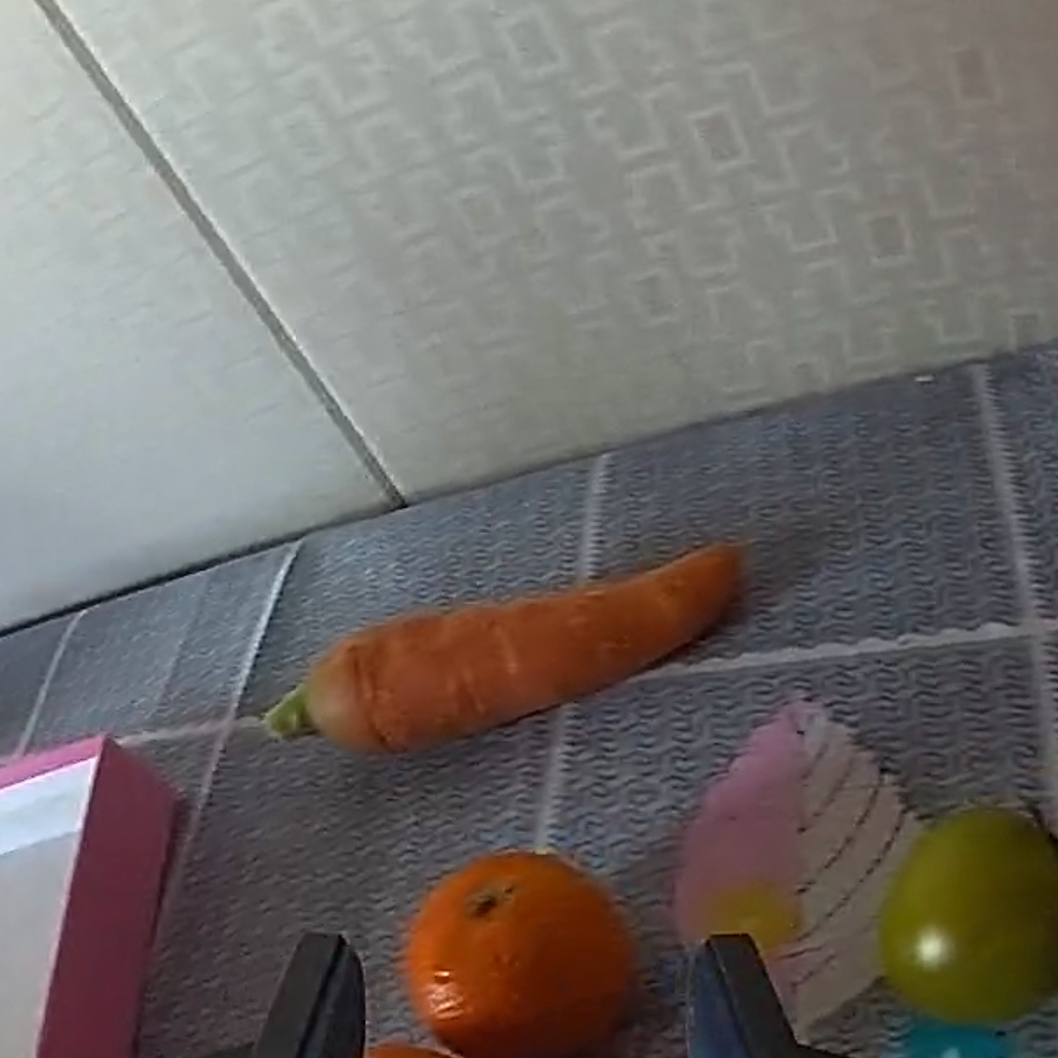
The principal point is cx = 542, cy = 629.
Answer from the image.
Tell me the x, y and z of the carrot as seen from the camera, in inches, with x right, y down, z forward.
=> (-0.8, 0.0, 9.2)
